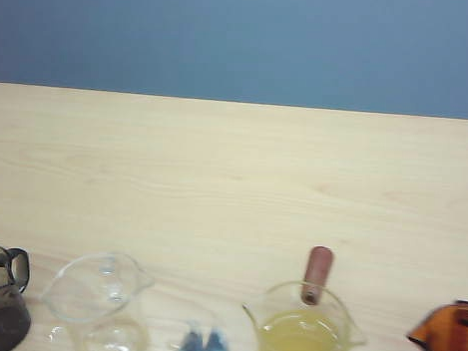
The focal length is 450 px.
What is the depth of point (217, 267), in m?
0.393
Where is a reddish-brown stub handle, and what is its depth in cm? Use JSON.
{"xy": [317, 272], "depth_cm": 32.4}
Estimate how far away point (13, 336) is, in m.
0.328
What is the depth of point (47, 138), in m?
0.598
